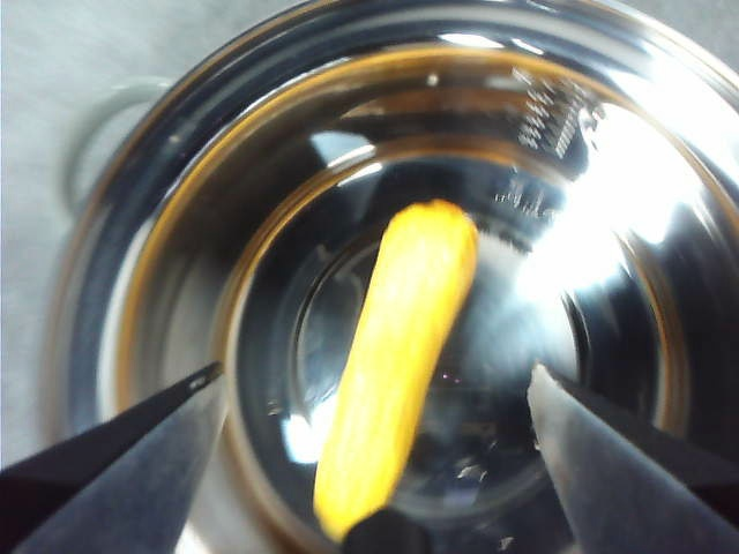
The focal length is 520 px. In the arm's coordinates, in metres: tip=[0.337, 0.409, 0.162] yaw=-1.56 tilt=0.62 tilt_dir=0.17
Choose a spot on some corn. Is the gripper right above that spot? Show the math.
Corn: pixel (398, 369)
Spot straight below the gripper: (393, 384)
Gap right in the image ≈ 0.001 m
Gap up in the image ≈ 0.005 m
Image right, in the arm's axes = (cos(yaw), sin(yaw)) = (cos(-1.56), sin(-1.56)) = (0.011, -1.000)
Image up, in the arm's axes = (-sin(yaw), cos(yaw)) = (1.000, 0.011)
Move = gap right × image right + gap up × image up = 0.001 × (0.011, -1.000) + 0.005 × (1.000, 0.011) = (0.005, -0.001) m
Goal = tip + move = (0.337, 0.409) + (0.005, -0.001) = (0.342, 0.408) m
Distance to move = √(0.005² + (-0.001)²) = 0.005 m
Lined up (within 0.02 m)? 0.005 < 0.02, so yes
